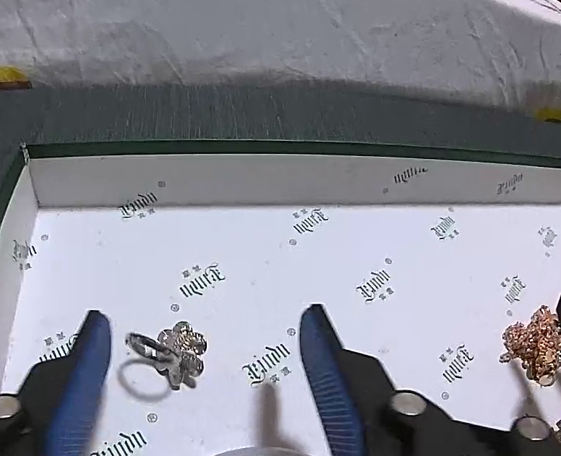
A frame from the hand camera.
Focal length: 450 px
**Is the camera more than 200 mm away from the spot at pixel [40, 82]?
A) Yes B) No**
A

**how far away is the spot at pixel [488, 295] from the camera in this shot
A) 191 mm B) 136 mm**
A

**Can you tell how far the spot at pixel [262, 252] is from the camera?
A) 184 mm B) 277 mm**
A

